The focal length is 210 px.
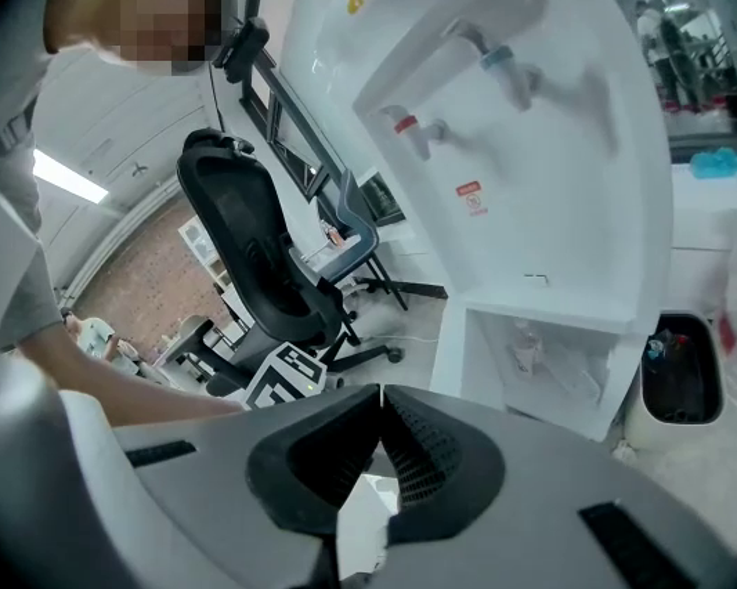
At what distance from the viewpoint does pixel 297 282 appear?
0.675 m

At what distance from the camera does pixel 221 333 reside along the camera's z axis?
7.335ft

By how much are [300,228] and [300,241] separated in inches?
5.91

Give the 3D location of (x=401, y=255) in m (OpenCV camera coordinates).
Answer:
(0.176, -0.212, 1.093)

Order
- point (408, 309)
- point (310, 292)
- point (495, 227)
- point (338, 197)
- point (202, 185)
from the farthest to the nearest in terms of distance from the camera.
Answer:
point (338, 197), point (408, 309), point (310, 292), point (202, 185), point (495, 227)

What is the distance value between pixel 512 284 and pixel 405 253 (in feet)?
2.682

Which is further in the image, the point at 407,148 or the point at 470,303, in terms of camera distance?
the point at 470,303

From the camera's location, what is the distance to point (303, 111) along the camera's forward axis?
51.22 inches

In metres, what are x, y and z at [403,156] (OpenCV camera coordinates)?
(0.042, -0.176, 0.234)

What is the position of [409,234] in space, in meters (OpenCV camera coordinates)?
(0.197, -0.290, 0.965)

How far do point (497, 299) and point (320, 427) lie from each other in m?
0.293

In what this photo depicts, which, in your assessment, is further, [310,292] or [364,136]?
[310,292]

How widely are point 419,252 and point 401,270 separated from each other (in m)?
0.260

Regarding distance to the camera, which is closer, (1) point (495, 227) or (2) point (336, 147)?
(1) point (495, 227)

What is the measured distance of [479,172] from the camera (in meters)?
0.191

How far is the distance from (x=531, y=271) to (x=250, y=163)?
838mm

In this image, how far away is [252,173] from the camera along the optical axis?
2.097 feet

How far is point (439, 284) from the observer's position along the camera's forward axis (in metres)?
1.003

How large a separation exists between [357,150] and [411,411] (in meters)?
1.595

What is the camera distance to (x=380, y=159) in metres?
0.248

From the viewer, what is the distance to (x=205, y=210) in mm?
428

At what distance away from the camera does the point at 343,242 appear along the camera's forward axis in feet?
6.531

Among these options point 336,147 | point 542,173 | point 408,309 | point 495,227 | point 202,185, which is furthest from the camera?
point 336,147
